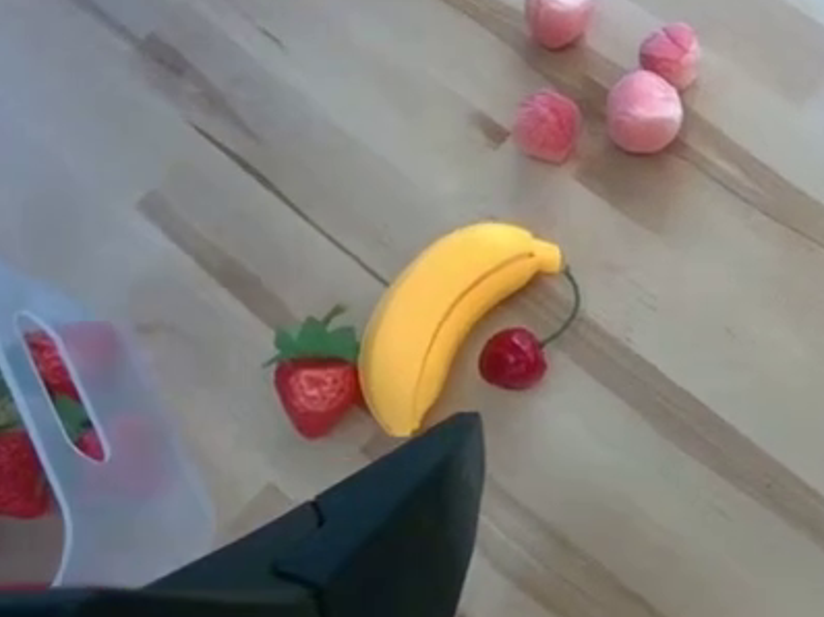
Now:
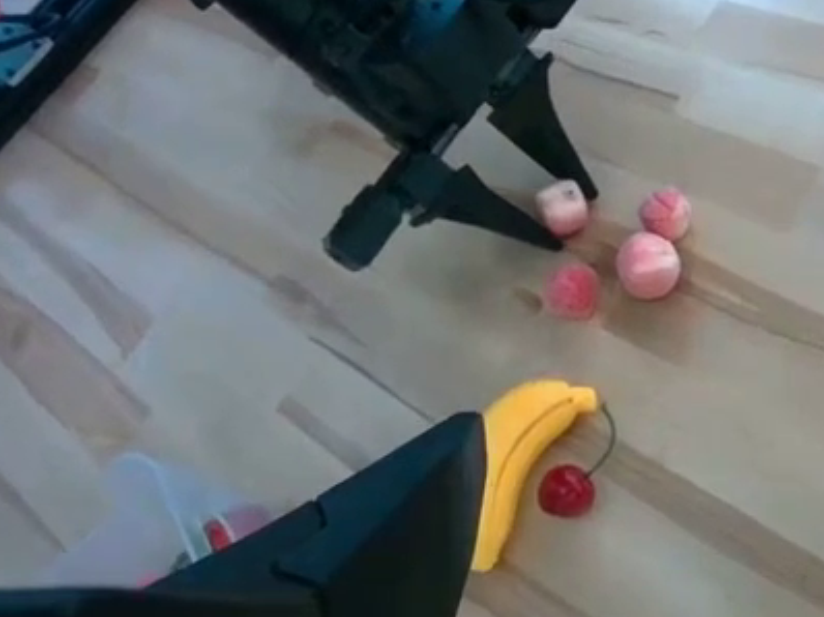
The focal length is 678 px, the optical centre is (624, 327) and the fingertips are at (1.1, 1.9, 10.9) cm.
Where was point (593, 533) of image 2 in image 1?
[538, 410]
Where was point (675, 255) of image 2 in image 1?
[679, 106]
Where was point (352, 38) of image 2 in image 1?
out of view
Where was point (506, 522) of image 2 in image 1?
[436, 385]
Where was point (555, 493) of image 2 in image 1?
[501, 361]
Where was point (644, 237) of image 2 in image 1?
[648, 75]
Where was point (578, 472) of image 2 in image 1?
[530, 340]
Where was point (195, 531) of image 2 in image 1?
[12, 340]
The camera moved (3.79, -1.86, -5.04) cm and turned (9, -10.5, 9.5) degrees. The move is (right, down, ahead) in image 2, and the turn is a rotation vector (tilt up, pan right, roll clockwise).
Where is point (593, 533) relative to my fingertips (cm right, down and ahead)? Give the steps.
Match in image 1: (538, 410)
Lens distortion: small
Without the rotation = (538, 410) rotated by (-9, 10.5, -9.5) degrees = (686, 523)
Shift in x = 686 − 593 = 93 px
Pixels from centre = 686 − 624 = 62 px
Depth = (focal length × move right − pixels from centre × move ahead) / shift = (678 × 3.79 − 62 × (-5.04)) / 93 = (2569.62 − (-312.48)) / 93 = 2882.1 / 93 = 31.0 cm
Right of the camera = (x − centre x) × depth / focal length = (593 − 624) × 31.0 / 678 = -1.4 cm
Down from the camera = (y − centre y) × depth / focal length = (533 − 327) × 31.0 / 678 = 9.4 cm
Offset = (right, down, depth) − fingertips = (-1.4, 9.4, 31.0) − (1.1, 1.9, 10.9) = (-2.5, 7.5, 20.1) cm
Would the fingertips close on that exact spot? no
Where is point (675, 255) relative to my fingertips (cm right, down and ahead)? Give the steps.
Match in image 1: (679, 106)
Lens distortion: small
Without the rotation = (679, 106) rotated by (-9, 10.5, -9.5) degrees = (774, 198)
Shift in x = 774 − 675 = 99 px
Pixels from centre = 774 − 624 = 150 px
Depth = (focal length × move right − pixels from centre × move ahead) / shift = (678 × 3.79 − 150 × (-5.04)) / 99 = (2569.62 − (-756)) / 99 = 3325.62 / 99 = 33.6 cm
Right of the camera = (x − centre x) × depth / focal length = (675 − 624) × 33.6 / 678 = 2.5 cm
Down from the camera = (y − centre y) × depth / focal length = (255 − 327) × 33.6 / 678 = -3.6 cm
Offset = (right, down, depth) − fingertips = (2.5, -3.6, 33.6) − (1.1, 1.9, 10.9) = (1.4, -5.5, 22.7) cm
Would the fingertips close on that exact spot? no
